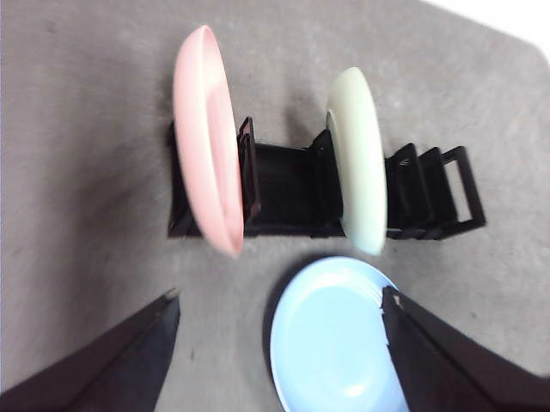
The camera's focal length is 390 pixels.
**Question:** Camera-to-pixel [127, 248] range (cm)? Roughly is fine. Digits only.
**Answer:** 38

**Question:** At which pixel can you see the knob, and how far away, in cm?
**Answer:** knob not visible

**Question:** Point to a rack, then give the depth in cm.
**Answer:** [430, 190], 54cm

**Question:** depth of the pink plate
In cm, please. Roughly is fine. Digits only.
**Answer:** 27

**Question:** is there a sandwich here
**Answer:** nope

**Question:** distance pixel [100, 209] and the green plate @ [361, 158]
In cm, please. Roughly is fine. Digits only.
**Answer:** 25

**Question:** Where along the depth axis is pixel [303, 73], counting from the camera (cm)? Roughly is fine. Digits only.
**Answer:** 57

